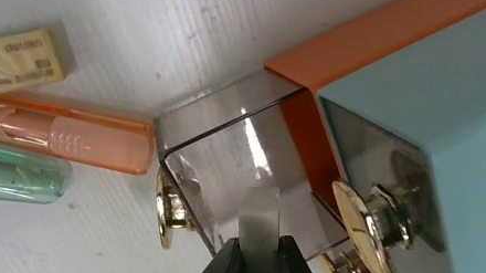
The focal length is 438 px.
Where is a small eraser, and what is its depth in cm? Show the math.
Position in the image: (20, 57)
Edge pixels: (10, 34), (20, 87)
Apparent size = √((20 - 10)² + (87 - 34)²) = 54 px
Physical size ≈ 2.2 cm
Depth = focal length × physical size / apparent size = 438 × 2.2 / 54 = 17.8 cm
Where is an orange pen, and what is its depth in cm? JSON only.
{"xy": [56, 133], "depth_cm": 20.0}
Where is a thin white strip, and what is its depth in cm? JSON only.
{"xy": [260, 254], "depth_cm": 13.3}
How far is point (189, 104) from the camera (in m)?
0.225
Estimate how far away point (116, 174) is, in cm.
22.9
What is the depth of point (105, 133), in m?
0.207
